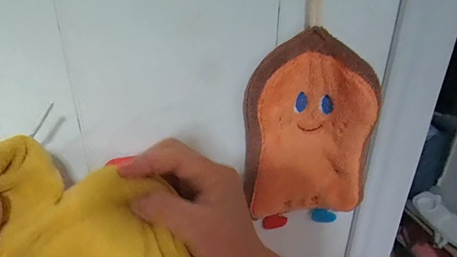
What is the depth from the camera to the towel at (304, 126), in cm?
36.9
